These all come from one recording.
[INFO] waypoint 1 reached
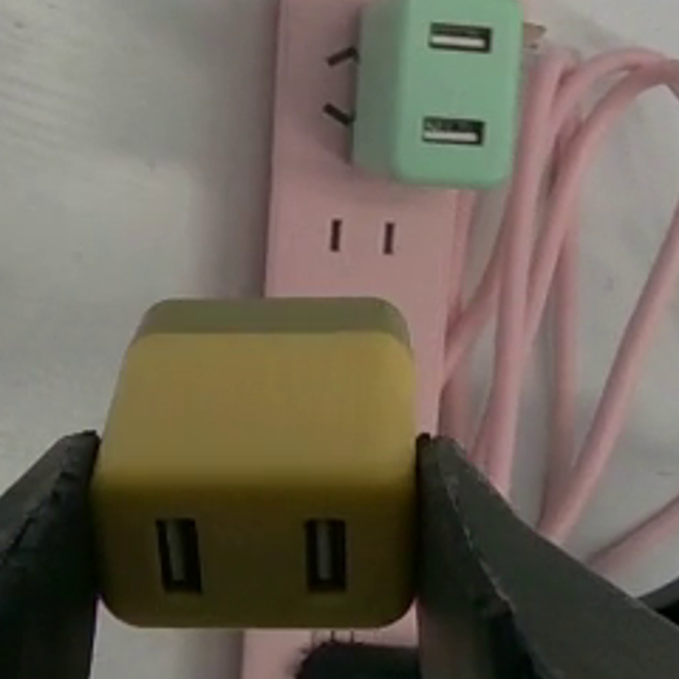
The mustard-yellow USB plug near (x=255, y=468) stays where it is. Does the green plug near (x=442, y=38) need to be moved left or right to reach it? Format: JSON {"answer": "left"}
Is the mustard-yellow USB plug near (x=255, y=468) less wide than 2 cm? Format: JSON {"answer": false}
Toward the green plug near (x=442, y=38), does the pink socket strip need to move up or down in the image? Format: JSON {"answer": "up"}
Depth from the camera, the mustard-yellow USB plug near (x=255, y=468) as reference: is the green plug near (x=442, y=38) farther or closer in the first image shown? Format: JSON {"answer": "farther"}
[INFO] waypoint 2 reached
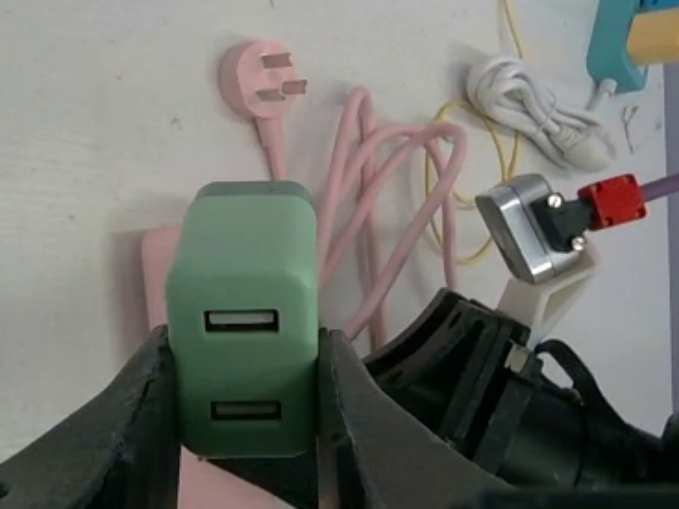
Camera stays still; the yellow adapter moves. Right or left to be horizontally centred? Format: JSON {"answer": "left"}
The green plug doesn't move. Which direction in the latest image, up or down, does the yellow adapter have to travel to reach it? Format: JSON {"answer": "down"}
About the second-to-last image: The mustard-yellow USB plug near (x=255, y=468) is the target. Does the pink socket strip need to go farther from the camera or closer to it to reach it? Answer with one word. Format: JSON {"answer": "closer"}
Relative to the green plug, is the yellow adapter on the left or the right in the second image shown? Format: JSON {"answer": "right"}
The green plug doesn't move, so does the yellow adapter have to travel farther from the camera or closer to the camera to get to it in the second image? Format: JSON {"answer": "closer"}
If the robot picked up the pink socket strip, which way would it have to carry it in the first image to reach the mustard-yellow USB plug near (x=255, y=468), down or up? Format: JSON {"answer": "down"}
